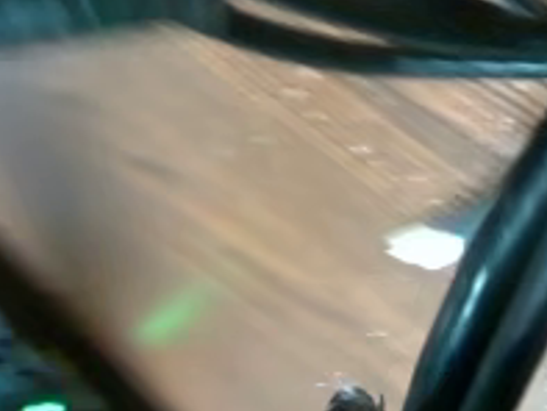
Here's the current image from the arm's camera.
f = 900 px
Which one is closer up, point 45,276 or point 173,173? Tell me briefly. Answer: Point 173,173, I think.
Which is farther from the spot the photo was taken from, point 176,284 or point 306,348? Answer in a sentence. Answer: Point 176,284 lies farther out.
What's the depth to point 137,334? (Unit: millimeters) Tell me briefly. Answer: Approximately 454 mm.
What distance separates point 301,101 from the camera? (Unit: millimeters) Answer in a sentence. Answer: I'd estimate 214 mm.
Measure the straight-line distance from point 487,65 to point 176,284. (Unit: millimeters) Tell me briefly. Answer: Roughly 237 mm in a straight line.
